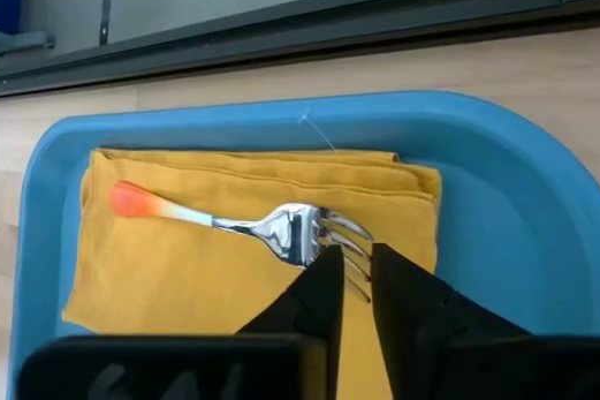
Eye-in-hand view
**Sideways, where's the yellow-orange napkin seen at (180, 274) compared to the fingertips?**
Left: 8.2 cm

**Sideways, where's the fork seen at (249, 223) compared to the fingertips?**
Left: 4.2 cm

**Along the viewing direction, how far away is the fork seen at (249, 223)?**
16.8 cm

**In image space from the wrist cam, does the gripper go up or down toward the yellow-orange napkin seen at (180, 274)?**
Down

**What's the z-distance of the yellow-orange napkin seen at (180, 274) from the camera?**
19.0 cm

